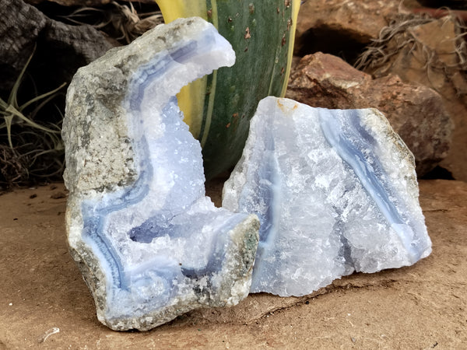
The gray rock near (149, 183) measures 8 cm across.
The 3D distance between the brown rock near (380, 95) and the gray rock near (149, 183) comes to 26 cm.
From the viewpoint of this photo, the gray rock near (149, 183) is 35 cm away.
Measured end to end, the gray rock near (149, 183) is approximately 13 cm.
